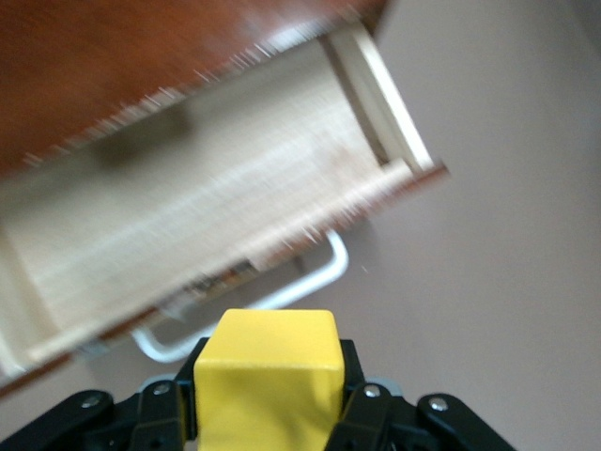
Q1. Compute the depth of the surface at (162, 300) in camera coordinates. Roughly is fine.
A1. Depth: 0.22 meters.

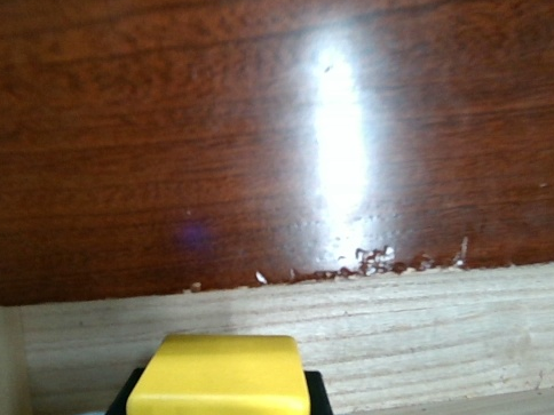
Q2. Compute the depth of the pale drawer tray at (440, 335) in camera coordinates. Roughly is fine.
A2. Depth: 0.25 meters.

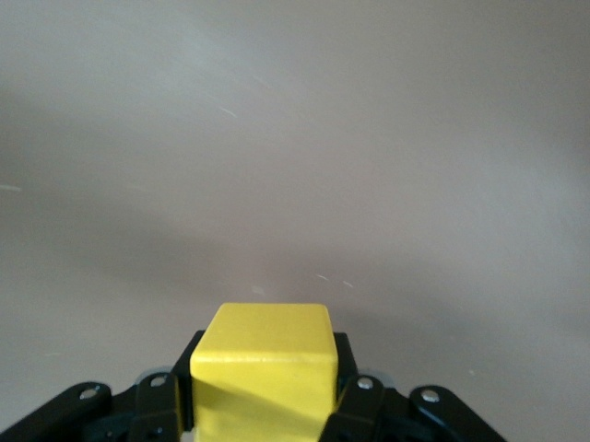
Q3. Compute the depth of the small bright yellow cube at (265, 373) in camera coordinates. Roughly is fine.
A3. Depth: 0.12 meters.

